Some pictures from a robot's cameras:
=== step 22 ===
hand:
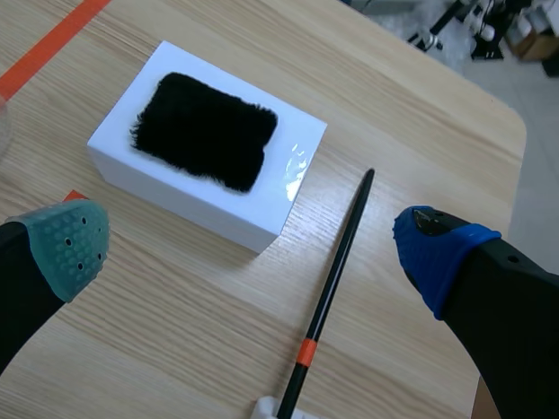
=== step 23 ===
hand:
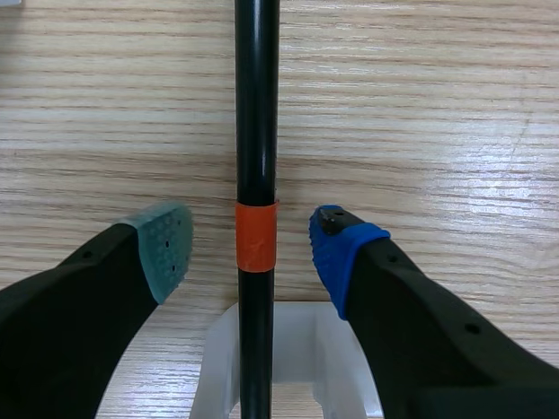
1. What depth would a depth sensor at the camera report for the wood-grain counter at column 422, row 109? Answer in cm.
11.8 centimetres.
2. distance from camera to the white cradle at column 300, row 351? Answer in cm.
14.0 centimetres.
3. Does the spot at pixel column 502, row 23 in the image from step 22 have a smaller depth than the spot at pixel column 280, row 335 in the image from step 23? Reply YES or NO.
NO.
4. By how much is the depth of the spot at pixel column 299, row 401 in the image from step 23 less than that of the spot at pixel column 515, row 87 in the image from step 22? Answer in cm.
140.5 centimetres.
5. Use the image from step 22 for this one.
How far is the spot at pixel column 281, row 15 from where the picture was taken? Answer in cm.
43.1 centimetres.
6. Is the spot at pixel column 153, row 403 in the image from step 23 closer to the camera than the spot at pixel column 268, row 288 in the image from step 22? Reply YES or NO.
YES.
